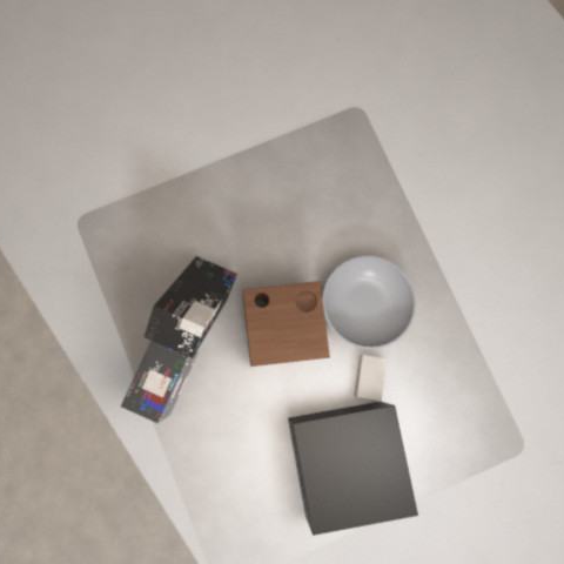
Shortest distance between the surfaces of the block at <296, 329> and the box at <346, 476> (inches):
2.7
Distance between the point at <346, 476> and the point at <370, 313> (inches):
8.5
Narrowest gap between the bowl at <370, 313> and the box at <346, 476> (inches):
2.7
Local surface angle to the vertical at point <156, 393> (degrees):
90
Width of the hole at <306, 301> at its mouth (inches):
1.0
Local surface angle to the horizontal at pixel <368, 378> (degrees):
0
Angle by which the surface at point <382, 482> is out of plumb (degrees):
90
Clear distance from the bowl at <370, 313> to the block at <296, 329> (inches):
0.3
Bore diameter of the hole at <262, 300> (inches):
0.7
